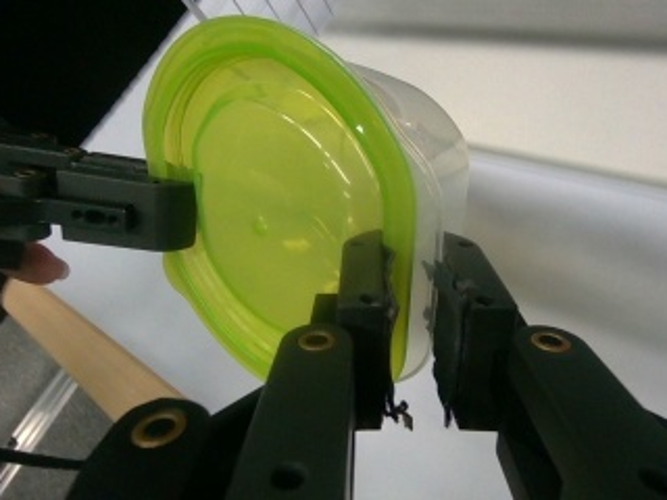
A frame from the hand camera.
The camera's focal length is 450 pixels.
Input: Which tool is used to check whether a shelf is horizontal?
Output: A spirit level
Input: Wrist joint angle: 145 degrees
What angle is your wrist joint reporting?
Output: My wrist joint is reporting 145 degrees.
Input: How far off is the container at (x=276, y=209) from whoever took this picture? Report lengths in mm. Return JSON.
Output: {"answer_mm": 137}
Input: More than 100 mm between the camera and point (x=376, y=313)? Return JSON.
Output: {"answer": false}
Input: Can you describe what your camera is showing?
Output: A clear plastic tub with a bright lid is tipped on its side, with its rim between my dark gripper fingers. Another dark gripper-like tool reaches in from the left, with a bit of someone's finger showing below it. Behind them are pale surfaces, a strip of light wood and a dark area in the top left corner.
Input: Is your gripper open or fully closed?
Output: Partly open, around the tub's rim
Input: I'd like the distance from the camera to point (x=532, y=140). Report lengths in mm. Return JSON.
Output: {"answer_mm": 259}
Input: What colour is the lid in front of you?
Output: The lid is a bright, see-through lime green.
